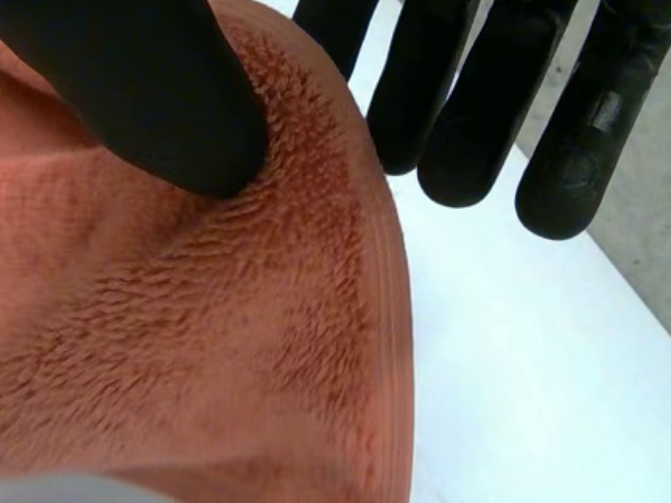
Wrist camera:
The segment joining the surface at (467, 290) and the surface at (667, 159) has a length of 27 cm.
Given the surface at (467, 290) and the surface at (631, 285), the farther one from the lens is the surface at (631, 285).
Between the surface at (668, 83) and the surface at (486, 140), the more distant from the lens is the surface at (668, 83).
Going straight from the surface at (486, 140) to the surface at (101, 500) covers 17 cm.
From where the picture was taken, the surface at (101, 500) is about 21 cm away.
